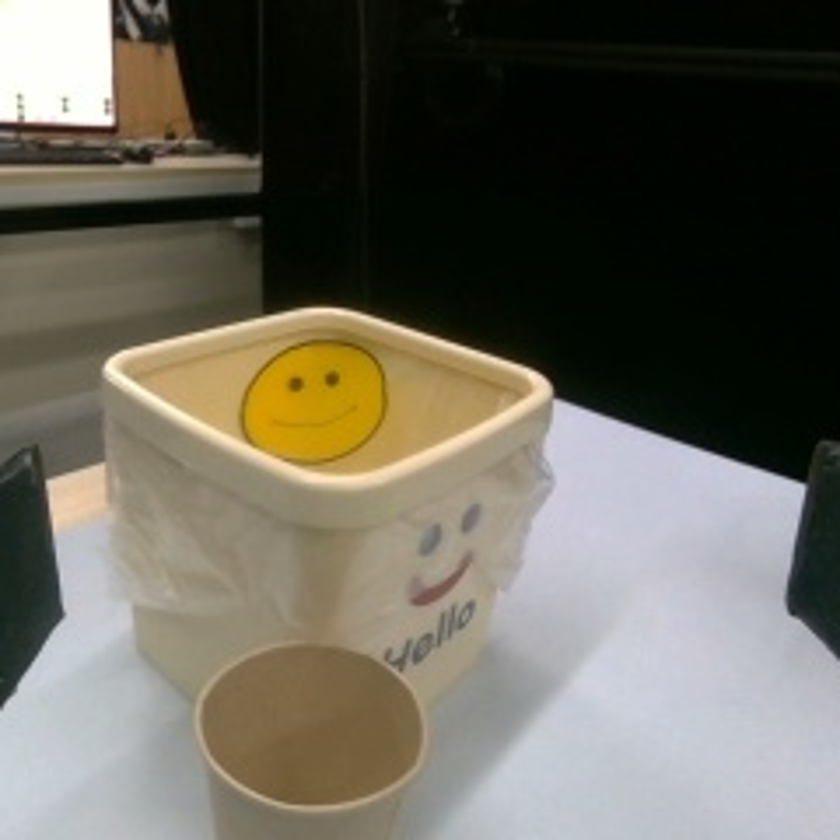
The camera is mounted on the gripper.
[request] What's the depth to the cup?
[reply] 28 cm.
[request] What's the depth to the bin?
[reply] 25 cm.
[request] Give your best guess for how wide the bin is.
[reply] 18 cm.
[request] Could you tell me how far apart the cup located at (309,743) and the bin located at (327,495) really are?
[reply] 10 cm.
